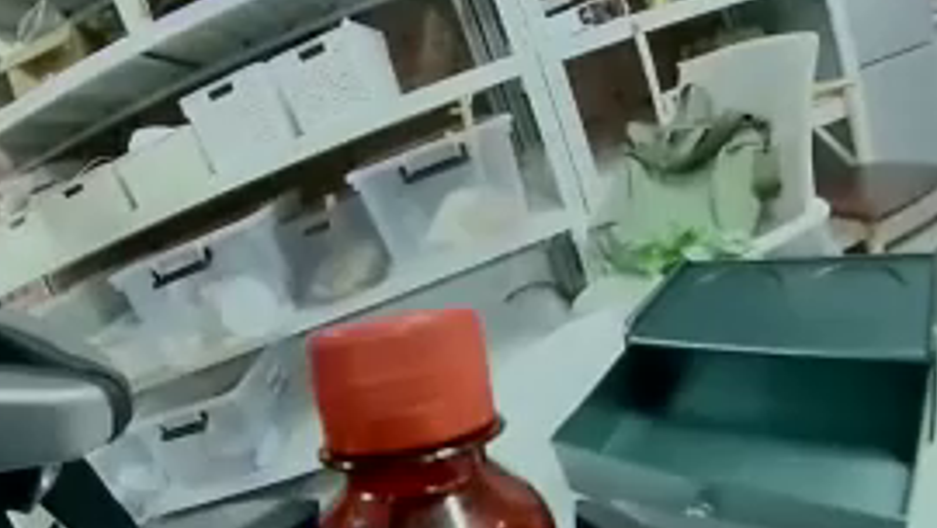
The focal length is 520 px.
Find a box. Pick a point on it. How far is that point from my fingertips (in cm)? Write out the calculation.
Where the fingertips would meet: pixel (410, 486), depth: about 10.7 cm
Box: pixel (341, 78), depth: about 127.7 cm
Ahead = object depth - fingertip depth = 127.7 - 10.7 = 117.0 cm
Right of the fingertips: about -25.0 cm
Down from the fingertips: about -46.8 cm
Straight-line distance = sqrt(ahead^2 + right^2 + down^2) = sqrt(117.0^2 + (-25.0)^2 + (-46.8)^2) = 128.5 cm
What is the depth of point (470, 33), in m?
1.79
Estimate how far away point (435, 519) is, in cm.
8.9
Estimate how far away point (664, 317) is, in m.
0.44
